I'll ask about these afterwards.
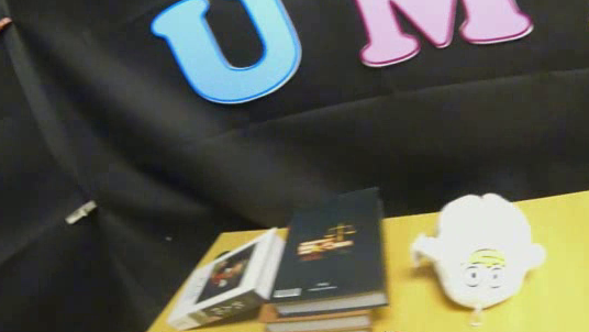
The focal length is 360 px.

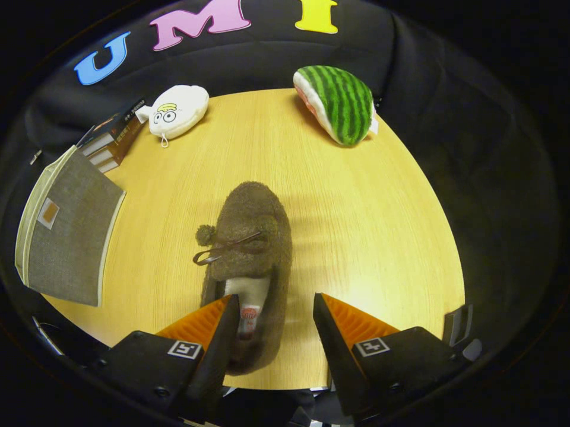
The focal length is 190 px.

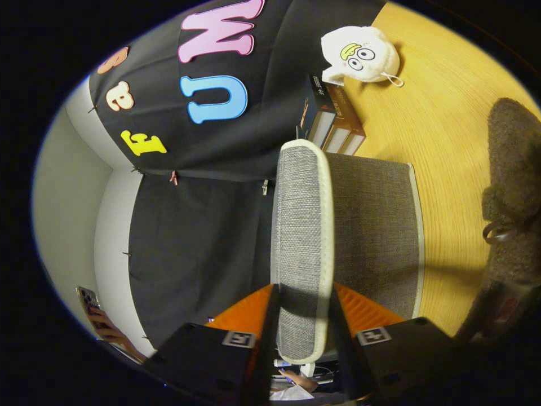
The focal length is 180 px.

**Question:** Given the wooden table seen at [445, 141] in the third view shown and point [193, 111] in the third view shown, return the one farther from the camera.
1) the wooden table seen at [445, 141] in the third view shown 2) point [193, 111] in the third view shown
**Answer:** 2

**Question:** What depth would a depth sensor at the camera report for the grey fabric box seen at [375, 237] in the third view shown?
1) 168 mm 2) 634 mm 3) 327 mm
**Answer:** 1

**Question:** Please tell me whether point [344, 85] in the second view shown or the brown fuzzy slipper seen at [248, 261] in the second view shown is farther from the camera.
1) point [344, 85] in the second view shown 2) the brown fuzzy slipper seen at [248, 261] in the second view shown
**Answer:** 1

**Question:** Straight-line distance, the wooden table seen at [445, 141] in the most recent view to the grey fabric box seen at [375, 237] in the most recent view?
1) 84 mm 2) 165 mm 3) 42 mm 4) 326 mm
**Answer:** 2

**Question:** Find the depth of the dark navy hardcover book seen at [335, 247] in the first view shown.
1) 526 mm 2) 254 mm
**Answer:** 1

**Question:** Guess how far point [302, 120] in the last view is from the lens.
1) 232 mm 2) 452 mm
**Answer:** 2

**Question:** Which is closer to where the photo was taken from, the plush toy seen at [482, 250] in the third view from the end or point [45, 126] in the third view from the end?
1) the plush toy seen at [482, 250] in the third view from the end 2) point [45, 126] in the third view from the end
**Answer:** 1

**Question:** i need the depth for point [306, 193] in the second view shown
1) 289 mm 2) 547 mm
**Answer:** 1

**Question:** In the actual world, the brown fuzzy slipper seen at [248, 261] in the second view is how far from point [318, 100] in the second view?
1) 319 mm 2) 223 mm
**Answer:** 1

